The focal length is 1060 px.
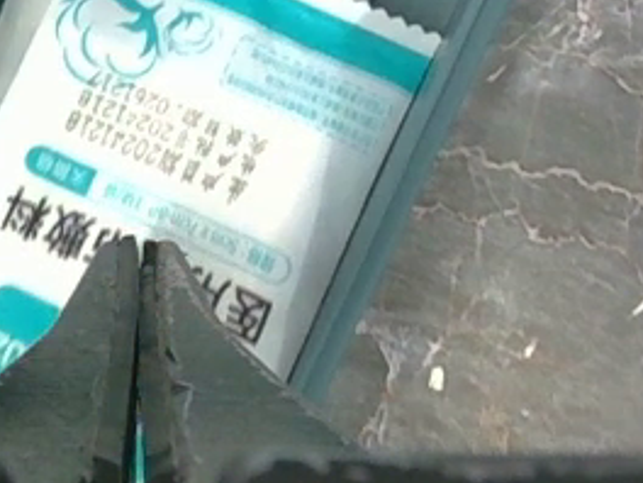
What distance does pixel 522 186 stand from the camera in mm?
180

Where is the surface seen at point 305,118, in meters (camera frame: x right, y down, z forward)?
(-0.003, -0.019, 0.164)

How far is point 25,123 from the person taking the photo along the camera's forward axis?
160 mm

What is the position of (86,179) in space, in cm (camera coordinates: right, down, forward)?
(-3.6, -1.0, 16.0)

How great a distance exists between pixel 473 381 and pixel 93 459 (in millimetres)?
117

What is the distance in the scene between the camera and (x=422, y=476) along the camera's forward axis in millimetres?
36

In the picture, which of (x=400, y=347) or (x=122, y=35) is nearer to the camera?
(x=122, y=35)

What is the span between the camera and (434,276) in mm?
182

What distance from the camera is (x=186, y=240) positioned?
16.0cm

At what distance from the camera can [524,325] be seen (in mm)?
183

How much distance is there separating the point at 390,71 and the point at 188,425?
0.093 m

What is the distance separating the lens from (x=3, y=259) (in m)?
0.157

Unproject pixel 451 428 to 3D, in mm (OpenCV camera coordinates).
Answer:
(21, 31, 186)

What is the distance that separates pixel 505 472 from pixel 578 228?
149 mm

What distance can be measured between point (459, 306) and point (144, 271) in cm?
7.0

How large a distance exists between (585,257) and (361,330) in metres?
0.038

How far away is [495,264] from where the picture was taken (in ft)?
0.596

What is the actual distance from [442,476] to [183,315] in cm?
7.8

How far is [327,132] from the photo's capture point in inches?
6.45

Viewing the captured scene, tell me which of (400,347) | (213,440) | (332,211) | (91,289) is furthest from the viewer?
(400,347)

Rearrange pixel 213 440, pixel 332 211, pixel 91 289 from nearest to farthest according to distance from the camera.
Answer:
pixel 213 440
pixel 91 289
pixel 332 211

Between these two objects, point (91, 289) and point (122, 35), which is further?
point (122, 35)

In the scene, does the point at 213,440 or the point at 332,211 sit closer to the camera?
the point at 213,440
